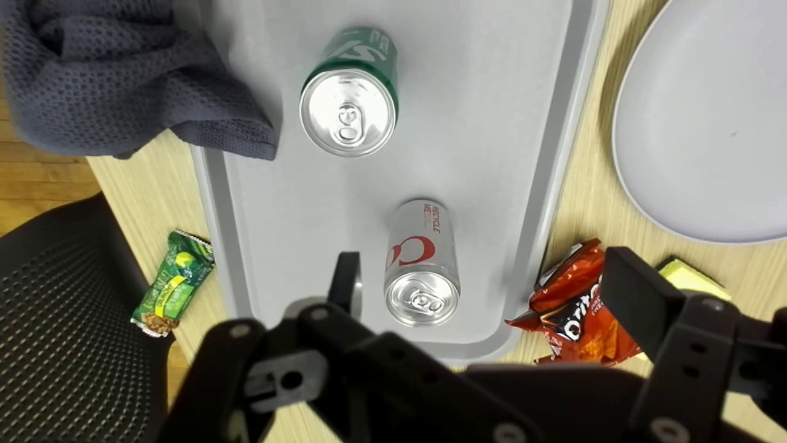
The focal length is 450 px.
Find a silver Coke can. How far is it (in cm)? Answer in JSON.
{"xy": [424, 265], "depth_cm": 31.6}
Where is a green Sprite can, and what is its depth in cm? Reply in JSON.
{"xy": [350, 91], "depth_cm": 24.4}
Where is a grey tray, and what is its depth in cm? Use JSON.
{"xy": [294, 203], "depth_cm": 40.6}
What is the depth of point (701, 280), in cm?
41.9
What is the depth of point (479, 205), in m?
0.402
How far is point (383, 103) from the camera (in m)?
0.248
